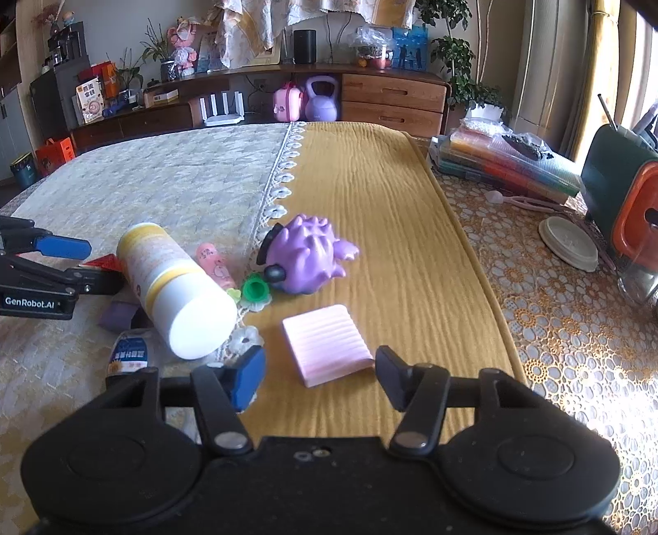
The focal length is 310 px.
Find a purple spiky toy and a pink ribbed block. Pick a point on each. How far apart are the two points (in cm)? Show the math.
Purple spiky toy: at (309, 259), depth ≈ 17.7 cm
Pink ribbed block: at (327, 344), depth ≈ 16.9 cm
Difference across the image ≈ 4.9 cm
Depth difference = 17.7 - 16.9 = 0.8 cm
Total distance = sqrt(difference across the image^2 + depth difference^2) = sqrt(4.9^2 + 0.8^2) = 5.0 cm
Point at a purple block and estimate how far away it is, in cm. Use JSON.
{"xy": [117, 315], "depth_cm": 17.0}
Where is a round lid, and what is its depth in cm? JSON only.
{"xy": [570, 243], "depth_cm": 25.3}
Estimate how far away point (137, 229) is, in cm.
18.6
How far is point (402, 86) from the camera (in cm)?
120.9
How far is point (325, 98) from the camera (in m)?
1.342
